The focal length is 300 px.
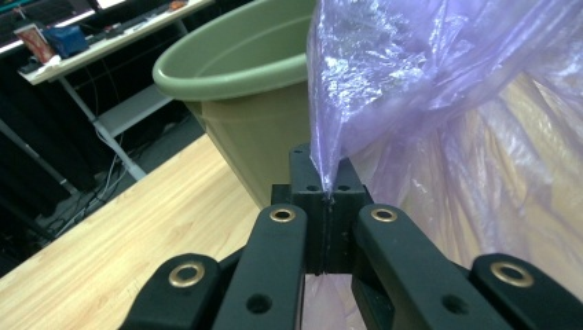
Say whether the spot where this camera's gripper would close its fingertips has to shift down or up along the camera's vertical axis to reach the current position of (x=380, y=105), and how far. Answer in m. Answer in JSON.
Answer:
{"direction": "up", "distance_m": 0.024}

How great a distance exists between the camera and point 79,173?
180.9 cm

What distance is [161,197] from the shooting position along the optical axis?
0.441 m

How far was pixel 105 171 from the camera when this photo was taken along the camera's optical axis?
192.8cm

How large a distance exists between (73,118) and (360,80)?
2.075 meters

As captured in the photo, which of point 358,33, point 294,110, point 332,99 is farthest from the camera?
point 294,110

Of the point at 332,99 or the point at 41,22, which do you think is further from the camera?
the point at 41,22

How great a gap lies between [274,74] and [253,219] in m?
0.232

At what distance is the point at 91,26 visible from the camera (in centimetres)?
153.8

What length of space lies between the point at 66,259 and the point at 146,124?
6.052 ft

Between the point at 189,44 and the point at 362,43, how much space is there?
0.197 meters

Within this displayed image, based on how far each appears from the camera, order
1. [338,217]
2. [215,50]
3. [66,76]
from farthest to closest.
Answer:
[66,76] → [215,50] → [338,217]

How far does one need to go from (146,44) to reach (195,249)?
187.6cm

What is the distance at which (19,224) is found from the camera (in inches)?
54.95

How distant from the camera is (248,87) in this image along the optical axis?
0.495 feet

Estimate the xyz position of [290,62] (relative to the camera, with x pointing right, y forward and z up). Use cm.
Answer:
(0.0, 14.8, 5.1)

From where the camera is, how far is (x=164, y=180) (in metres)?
0.474

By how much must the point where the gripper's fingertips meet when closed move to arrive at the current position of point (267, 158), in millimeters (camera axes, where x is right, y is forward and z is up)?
(-26, 86, 6)

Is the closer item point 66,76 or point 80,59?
point 80,59

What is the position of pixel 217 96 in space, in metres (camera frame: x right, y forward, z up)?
(-0.039, 0.158, 0.036)

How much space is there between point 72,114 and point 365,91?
2.069 m

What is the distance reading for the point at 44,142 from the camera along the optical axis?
1.647 metres

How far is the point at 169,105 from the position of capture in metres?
2.156

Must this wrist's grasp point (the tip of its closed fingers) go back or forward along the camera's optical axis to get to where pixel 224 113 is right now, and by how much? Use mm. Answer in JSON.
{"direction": "forward", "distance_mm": 65}

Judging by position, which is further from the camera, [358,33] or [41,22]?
[41,22]

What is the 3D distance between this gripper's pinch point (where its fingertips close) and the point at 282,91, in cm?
6.5

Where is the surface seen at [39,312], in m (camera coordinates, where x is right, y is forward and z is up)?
(-0.288, 0.338, -0.168)
